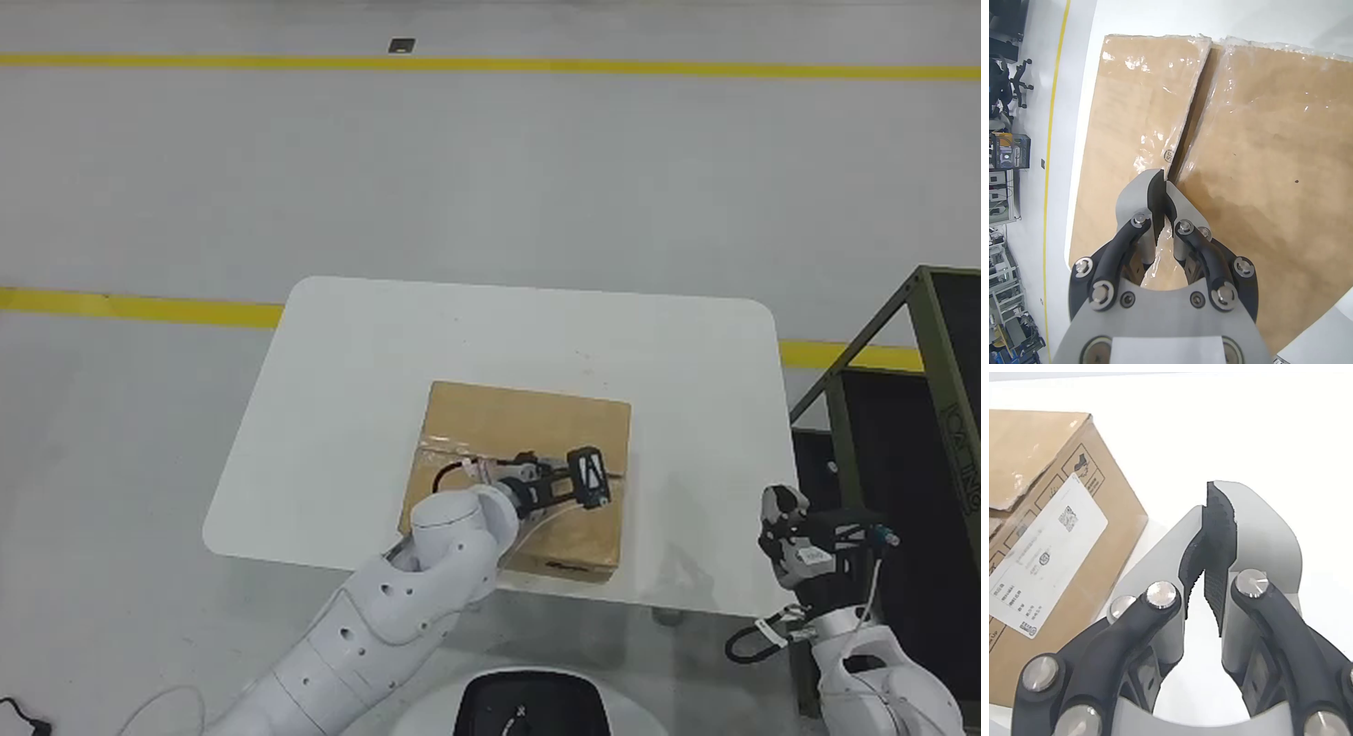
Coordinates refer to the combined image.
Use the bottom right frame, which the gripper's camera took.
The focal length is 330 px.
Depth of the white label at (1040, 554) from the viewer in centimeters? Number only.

28.0

